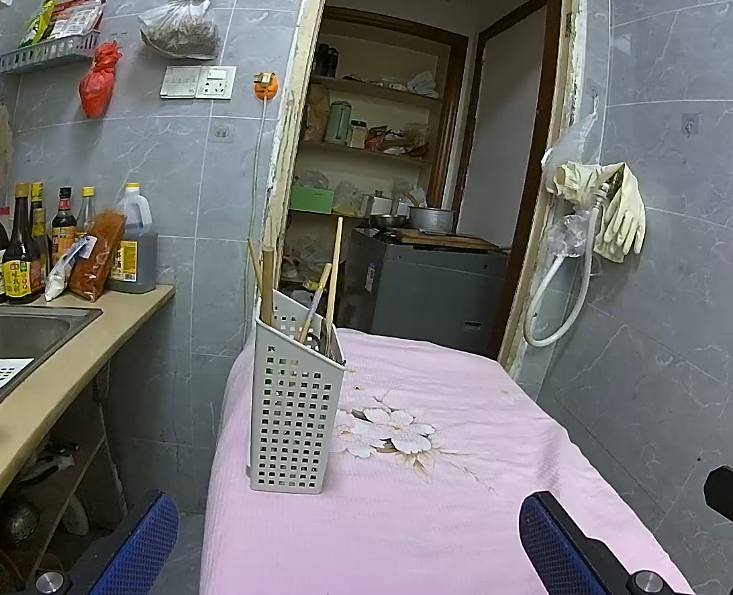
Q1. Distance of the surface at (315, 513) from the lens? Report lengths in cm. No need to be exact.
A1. It's 33 cm away.

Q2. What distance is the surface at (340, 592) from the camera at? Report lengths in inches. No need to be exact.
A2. I'd say 10 in.

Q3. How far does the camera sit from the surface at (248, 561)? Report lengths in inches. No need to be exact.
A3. Roughly 10 in from the viewpoint.

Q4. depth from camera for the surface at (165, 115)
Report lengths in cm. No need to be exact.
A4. 83 cm.

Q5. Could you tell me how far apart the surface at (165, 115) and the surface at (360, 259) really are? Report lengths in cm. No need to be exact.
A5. Roughly 97 cm.

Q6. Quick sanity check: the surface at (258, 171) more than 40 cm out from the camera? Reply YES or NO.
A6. YES

